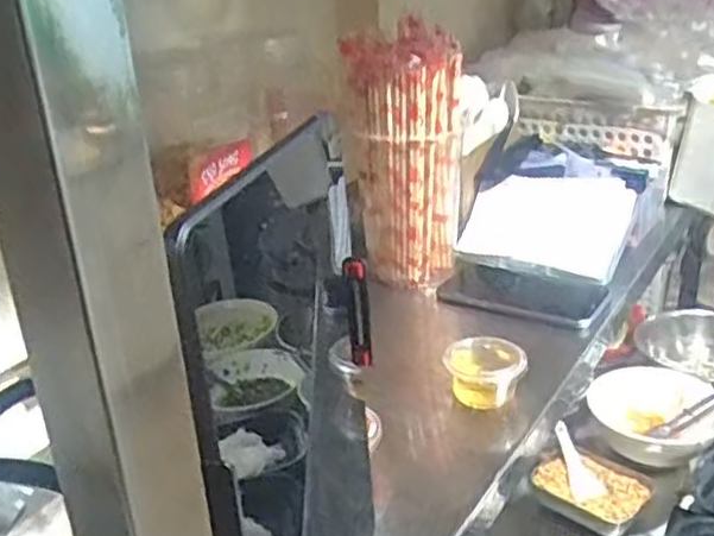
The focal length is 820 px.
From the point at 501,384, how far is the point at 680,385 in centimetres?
69.6

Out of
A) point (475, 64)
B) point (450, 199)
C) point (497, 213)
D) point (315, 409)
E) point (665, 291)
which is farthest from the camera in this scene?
point (665, 291)

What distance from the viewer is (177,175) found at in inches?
25.08

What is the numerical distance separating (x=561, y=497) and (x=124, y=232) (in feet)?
2.949

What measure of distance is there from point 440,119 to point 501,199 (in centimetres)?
19.6

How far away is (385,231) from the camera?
2.566 ft

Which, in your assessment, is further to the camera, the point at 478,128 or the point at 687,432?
the point at 687,432

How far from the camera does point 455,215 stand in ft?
2.714

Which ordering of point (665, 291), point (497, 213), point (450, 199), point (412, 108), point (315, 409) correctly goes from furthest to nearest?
point (665, 291) > point (497, 213) > point (450, 199) > point (412, 108) > point (315, 409)

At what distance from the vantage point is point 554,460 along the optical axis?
107.2cm

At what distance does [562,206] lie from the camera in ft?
2.921

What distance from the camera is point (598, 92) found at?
37.45 inches

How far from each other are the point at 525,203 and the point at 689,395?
478 mm

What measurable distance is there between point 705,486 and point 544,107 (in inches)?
19.47

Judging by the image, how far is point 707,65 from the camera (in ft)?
3.249

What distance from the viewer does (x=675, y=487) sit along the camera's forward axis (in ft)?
3.617

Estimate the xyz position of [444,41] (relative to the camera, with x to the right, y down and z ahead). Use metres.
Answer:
(0.080, -0.207, 0.749)

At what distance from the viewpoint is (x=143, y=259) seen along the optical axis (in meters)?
0.230

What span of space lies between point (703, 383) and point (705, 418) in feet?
0.304

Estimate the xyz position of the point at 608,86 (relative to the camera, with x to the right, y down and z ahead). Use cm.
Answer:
(29.9, -21.6, 96.6)

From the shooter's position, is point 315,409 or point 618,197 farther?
point 618,197

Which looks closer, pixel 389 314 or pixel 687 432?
pixel 389 314

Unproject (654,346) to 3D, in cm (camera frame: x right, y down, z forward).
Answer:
(48.6, 12.8, 132.8)
